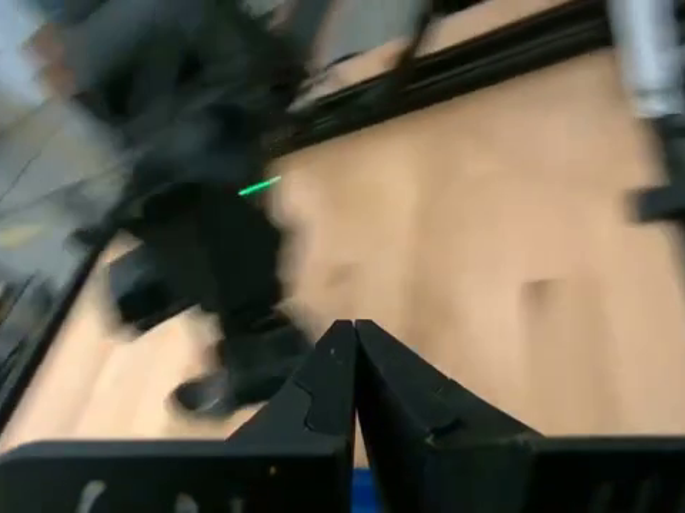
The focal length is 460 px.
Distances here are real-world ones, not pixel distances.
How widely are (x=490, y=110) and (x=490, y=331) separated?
23.5 centimetres

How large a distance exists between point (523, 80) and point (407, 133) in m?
0.120

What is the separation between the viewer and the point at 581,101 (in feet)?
1.320

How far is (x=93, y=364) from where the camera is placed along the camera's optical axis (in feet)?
1.842

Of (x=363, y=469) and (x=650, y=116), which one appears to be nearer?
(x=363, y=469)

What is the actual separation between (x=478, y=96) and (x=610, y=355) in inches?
11.57

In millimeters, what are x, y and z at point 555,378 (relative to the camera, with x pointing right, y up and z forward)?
(131, -75, 289)

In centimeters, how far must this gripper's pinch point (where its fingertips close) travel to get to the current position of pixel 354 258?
32.5

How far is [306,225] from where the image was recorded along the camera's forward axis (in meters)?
0.499

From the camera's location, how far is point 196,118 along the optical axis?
0.672 ft

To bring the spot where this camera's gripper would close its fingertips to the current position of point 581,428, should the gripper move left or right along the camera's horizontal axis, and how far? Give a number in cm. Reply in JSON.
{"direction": "right", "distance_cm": 13.1}

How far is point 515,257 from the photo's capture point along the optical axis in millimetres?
350

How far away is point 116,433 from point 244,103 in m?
0.407

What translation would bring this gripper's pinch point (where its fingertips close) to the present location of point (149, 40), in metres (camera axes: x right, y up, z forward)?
(-0.093, 0.119, 0.096)

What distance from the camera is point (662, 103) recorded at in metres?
0.359

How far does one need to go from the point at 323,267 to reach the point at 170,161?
0.913 feet

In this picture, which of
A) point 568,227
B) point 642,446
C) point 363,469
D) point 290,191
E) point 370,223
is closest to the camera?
point 642,446

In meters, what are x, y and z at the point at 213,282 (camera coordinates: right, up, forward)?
(-0.057, -0.012, 0.200)

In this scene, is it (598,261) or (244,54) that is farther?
(598,261)

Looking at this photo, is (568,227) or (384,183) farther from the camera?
(384,183)

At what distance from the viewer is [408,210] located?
433 millimetres

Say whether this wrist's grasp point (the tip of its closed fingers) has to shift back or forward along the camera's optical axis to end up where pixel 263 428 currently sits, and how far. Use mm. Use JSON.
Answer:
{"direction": "back", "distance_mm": 52}

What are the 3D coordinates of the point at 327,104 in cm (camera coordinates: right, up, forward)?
(-1.9, 19.1, 58.1)

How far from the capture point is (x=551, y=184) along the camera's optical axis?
0.371 m

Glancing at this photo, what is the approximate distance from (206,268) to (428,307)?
212 mm

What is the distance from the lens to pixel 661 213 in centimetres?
31.2

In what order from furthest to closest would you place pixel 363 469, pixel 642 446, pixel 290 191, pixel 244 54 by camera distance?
pixel 290 191
pixel 363 469
pixel 244 54
pixel 642 446
